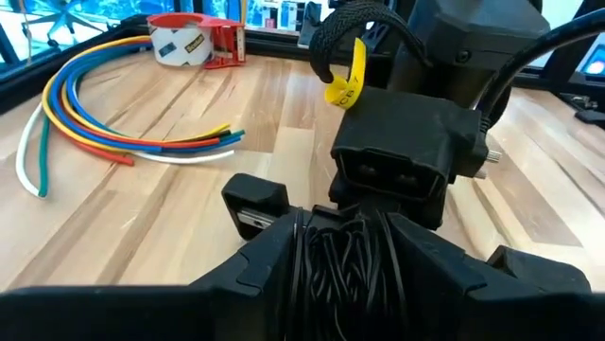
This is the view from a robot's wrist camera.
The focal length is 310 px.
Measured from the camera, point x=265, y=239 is 7.9 cm away.
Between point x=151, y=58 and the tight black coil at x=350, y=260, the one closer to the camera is the tight black coil at x=350, y=260.
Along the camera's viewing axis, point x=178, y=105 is 35.7 cm out.
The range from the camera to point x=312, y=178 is 27.9 cm.
